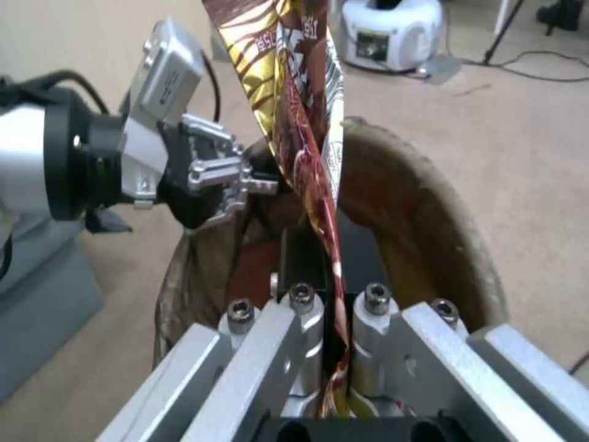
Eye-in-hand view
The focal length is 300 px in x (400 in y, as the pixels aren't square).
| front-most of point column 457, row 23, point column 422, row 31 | Point column 422, row 31. |
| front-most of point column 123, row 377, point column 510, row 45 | Point column 123, row 377. |
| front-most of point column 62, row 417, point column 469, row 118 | Point column 62, row 417. |
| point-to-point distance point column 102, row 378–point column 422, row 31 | 162 cm. |
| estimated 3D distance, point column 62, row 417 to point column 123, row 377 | 11 cm. |
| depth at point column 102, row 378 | 64 cm. |
